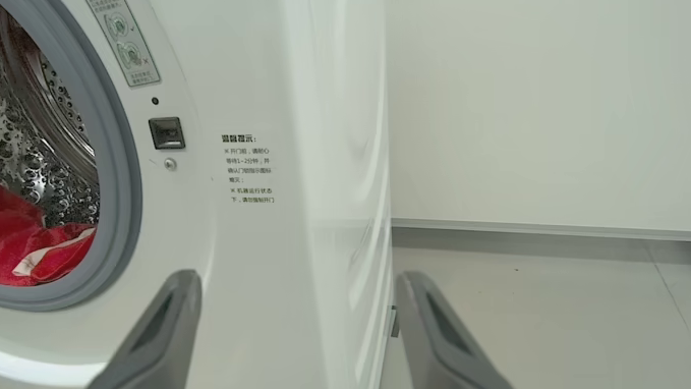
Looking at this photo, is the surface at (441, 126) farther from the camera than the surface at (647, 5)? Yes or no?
yes

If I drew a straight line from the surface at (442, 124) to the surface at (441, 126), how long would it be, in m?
roughly 0.004 metres

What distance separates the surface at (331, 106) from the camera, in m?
roughly 0.367 metres

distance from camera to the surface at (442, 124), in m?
roughly 0.915 metres

